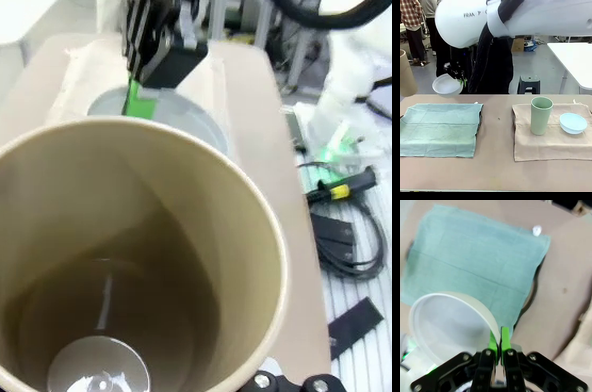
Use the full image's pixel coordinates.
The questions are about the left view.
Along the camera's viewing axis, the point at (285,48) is 2.414m out.
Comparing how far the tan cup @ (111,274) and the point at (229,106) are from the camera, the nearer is the tan cup @ (111,274).
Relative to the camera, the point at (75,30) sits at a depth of 2.923m.
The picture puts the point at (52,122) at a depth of 0.686m.
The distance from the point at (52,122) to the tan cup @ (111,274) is 0.592m.
